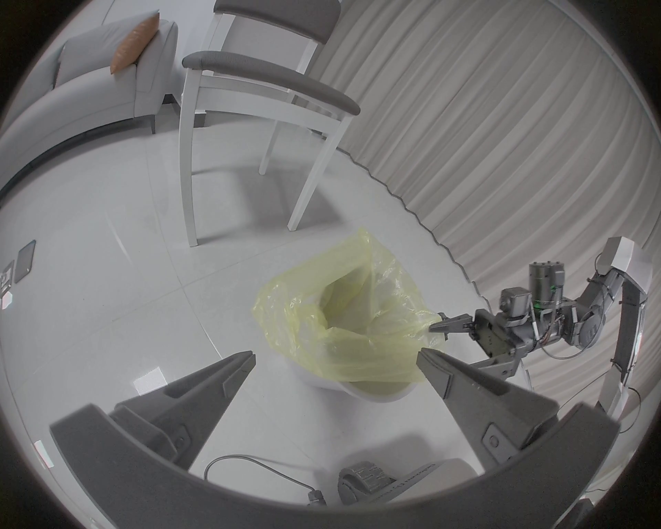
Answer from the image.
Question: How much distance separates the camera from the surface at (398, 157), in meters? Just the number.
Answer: 1.259

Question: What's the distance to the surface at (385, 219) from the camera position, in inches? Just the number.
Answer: 41.7

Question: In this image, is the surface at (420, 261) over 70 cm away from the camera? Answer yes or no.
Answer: Yes.

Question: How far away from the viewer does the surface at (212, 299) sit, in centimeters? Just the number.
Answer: 38.5

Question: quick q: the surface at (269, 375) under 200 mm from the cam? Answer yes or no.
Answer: No.

